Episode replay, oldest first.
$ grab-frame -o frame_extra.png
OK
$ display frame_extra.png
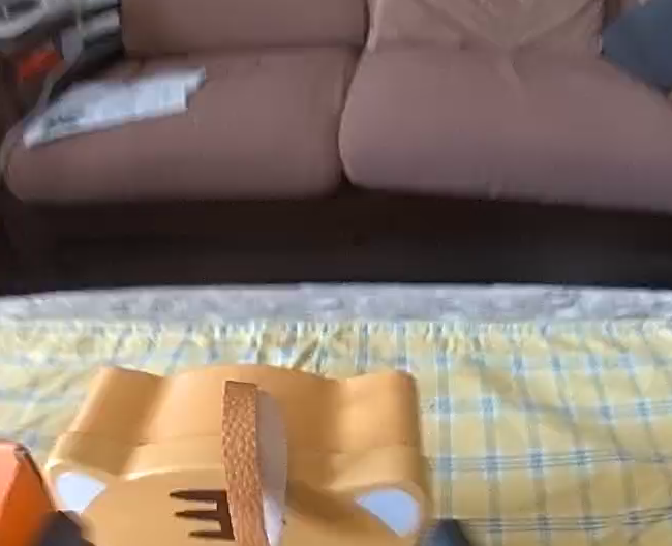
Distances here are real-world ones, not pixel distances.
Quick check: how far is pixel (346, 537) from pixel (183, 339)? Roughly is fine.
approx 335 millimetres
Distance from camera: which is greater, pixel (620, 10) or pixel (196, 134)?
pixel (620, 10)
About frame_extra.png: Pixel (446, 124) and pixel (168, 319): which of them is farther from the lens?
Pixel (446, 124) is the more distant one.
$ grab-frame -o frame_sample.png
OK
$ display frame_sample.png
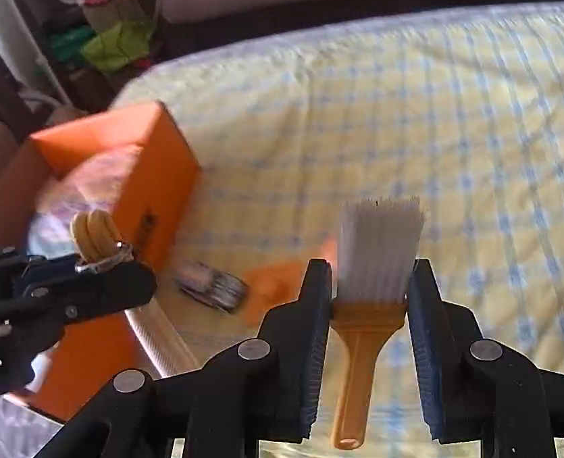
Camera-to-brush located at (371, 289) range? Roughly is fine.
Looks like 104 millimetres.
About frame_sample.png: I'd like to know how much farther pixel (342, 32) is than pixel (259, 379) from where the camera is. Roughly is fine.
By about 466 millimetres.
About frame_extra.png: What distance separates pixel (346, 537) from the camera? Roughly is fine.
Maybe 188 millimetres.
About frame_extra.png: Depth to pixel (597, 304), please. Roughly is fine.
The camera is 517 millimetres from pixel (597, 304).
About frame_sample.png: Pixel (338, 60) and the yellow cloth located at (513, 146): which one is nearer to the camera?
The yellow cloth located at (513, 146) is closer to the camera.
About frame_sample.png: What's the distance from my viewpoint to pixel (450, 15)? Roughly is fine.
Its depth is about 489 millimetres.
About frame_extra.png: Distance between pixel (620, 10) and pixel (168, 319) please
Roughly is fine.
I get 1272 millimetres.
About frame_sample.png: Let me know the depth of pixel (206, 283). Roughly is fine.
Its depth is about 326 millimetres.
